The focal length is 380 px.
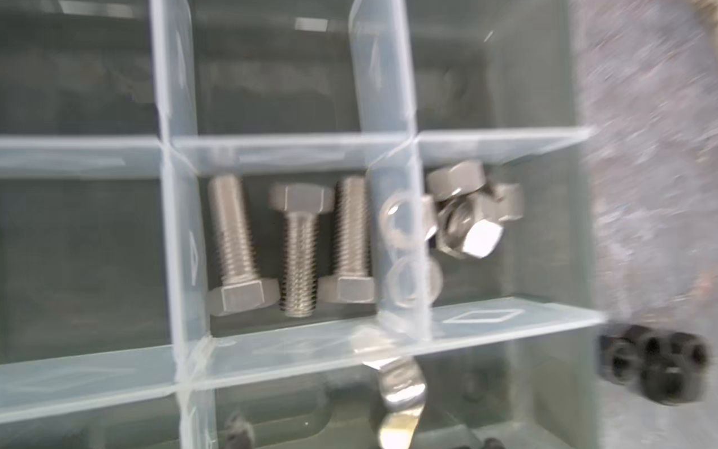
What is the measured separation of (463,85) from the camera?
19.0 centimetres

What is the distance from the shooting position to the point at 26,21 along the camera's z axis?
145mm

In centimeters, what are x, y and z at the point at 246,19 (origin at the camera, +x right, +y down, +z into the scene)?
(-4.7, -8.0, 16.2)

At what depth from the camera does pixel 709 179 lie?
0.23m

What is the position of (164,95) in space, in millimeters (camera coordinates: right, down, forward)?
(-52, -32, 104)

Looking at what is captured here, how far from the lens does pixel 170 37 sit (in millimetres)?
113

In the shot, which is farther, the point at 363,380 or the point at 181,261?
the point at 363,380

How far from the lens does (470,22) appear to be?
18.0cm

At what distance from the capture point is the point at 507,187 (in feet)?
0.55

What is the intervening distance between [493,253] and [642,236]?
10.0 cm

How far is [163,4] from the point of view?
0.351 ft

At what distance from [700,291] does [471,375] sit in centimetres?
16.0

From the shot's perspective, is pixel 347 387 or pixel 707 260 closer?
pixel 347 387

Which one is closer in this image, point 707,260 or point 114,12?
point 114,12

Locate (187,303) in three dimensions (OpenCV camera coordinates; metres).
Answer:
(-0.050, 0.022, 0.112)

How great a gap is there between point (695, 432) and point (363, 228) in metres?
0.24

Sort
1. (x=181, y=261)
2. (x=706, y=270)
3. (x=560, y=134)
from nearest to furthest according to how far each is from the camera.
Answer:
(x=181, y=261) → (x=560, y=134) → (x=706, y=270)

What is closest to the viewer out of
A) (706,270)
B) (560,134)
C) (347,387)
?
(560,134)

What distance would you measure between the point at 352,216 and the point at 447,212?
1.64 inches

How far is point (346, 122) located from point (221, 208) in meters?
0.07

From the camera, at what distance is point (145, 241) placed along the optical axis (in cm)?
15.2

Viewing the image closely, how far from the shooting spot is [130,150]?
105 mm

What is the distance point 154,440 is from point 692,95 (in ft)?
1.09
